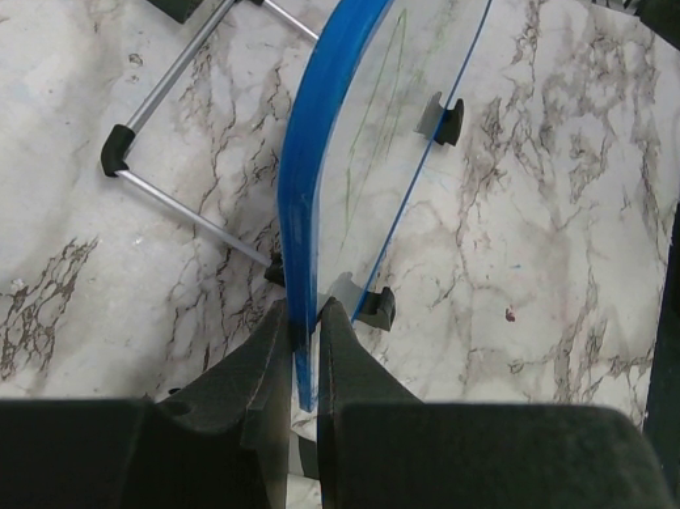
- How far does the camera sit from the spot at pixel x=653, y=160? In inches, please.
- 18.4 in from the camera.
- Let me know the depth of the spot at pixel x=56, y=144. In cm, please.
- 24.2 cm from the camera.
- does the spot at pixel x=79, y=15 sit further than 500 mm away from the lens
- no
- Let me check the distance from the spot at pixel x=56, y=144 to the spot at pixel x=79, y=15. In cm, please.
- Looks like 7.5 cm.
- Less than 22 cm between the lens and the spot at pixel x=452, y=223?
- no
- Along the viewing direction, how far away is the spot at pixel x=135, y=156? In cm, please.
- The spot at pixel x=135, y=156 sits about 25.8 cm away.
